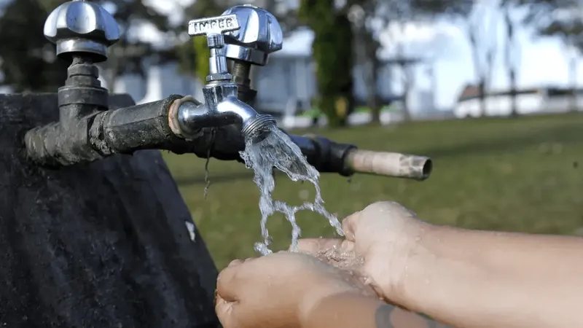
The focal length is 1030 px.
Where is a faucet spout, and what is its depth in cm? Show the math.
Position in the image: (221, 116)
Opposite edges: (169, 113), (275, 121)
Size in the image = √((275 − 169)² + (121 − 113)²) = 106 px
Physical size ≈ 9.6 cm
Distance from the camera = focal length × physical size ÷ size in the image = 1030 × 9.6 ÷ 106 = 93.3 cm
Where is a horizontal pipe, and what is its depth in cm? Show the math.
Position in the image: (133, 128)
Opposite edges: (90, 138), (167, 119)
Size in the image = √((167 − 90)² + (138 − 119)²) = 79 px
Physical size ≈ 7.7 cm
Distance from the camera = focal length × physical size ÷ size in the image = 1030 × 7.7 ÷ 79 = 100.4 cm
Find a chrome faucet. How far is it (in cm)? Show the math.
Position in the image: (218, 88)
Opposite edges: (211, 18), (223, 125)
Size in the image = √((223 − 211)² + (125 − 18)²) = 108 px
Physical size ≈ 9.7 cm
Distance from the camera = focal length × physical size ÷ size in the image = 1030 × 9.7 ÷ 108 = 92.5 cm
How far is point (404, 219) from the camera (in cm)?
93.4
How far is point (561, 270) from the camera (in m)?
0.81
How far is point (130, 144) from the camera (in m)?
1.00
